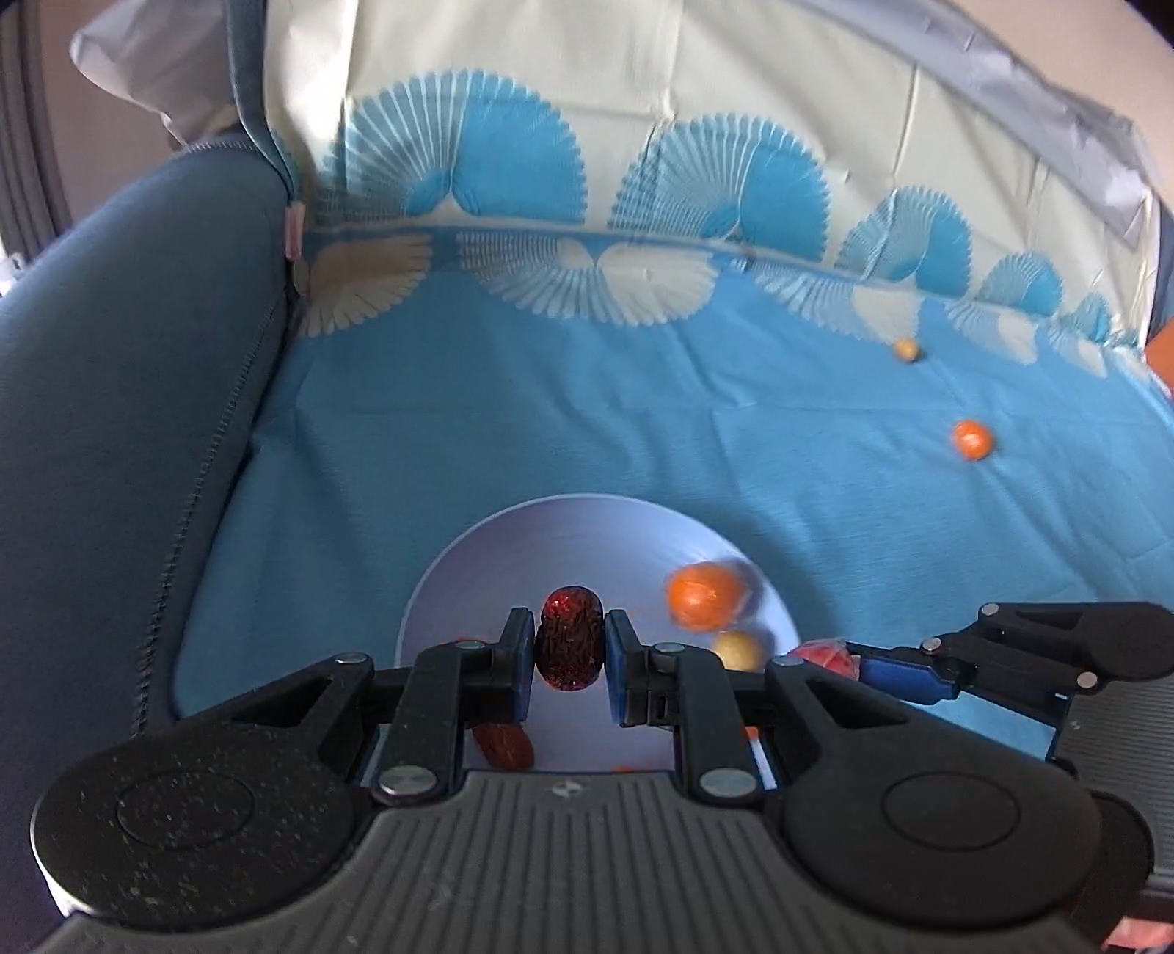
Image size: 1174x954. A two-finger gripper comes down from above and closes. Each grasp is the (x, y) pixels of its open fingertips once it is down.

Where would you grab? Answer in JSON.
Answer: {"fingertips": [[937, 415], [1002, 467]]}

